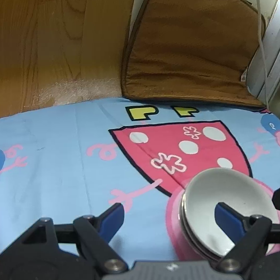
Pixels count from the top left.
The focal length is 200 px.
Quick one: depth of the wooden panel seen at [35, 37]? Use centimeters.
Around 29.2 centimeters
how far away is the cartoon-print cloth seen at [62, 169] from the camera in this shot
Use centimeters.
Around 22.3 centimeters
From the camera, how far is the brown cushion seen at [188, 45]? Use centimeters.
Around 39.7 centimeters
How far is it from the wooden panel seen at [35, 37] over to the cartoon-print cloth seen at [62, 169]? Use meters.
Around 0.259 meters
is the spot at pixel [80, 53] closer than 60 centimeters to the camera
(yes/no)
Yes
